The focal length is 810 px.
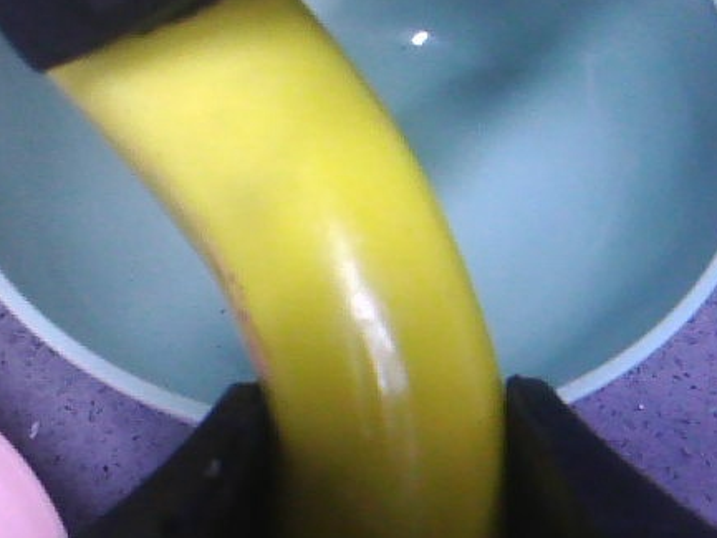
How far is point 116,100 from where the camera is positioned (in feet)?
0.34

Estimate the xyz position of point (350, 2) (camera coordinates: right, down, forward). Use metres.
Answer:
(-0.003, -0.094, 0.286)

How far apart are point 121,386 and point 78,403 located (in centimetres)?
11.3

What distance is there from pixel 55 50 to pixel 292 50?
0.03 metres

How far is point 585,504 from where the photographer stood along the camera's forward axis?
80 millimetres

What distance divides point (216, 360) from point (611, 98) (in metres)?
0.14

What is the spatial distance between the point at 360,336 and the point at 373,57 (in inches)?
8.49

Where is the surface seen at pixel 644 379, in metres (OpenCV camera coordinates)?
(0.094, 0.036, 0.268)

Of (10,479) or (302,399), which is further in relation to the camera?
(10,479)

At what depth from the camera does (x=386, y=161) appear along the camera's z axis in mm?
101

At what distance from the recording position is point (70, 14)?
10.1 cm

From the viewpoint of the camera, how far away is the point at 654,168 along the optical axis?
230mm

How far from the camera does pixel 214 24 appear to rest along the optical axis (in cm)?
10.0

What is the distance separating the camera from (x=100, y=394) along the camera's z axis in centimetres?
25.1

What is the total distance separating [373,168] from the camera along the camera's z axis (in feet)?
0.33

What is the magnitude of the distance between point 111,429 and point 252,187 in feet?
0.56

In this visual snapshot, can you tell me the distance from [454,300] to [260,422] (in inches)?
1.11

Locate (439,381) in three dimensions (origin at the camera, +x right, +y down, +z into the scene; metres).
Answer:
(0.010, 0.013, 0.096)

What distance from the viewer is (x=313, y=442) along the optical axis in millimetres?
97

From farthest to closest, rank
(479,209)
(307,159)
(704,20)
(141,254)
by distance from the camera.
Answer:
(479,209), (141,254), (704,20), (307,159)

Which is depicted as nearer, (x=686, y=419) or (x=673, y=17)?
(x=673, y=17)

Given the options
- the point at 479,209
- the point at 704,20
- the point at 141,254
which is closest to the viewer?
the point at 704,20
